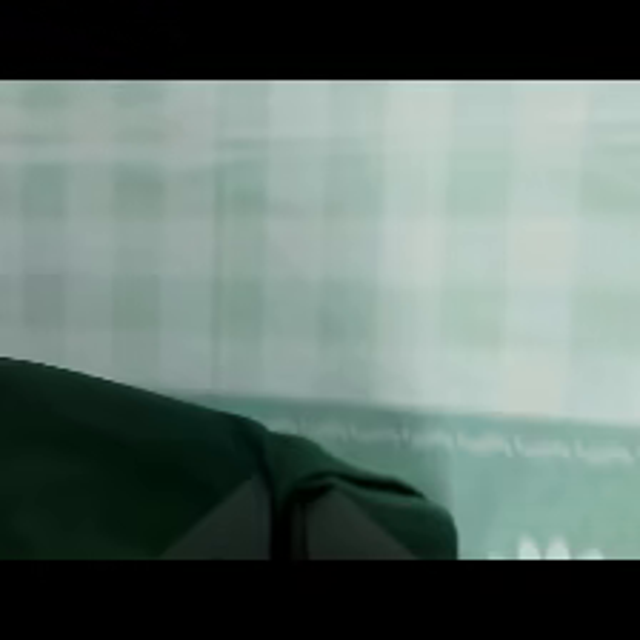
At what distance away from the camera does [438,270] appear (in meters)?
0.411

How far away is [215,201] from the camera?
447mm

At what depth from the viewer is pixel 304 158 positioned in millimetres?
430

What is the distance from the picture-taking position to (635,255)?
0.382 m

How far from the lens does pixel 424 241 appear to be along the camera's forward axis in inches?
16.24

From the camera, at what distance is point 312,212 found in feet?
1.410
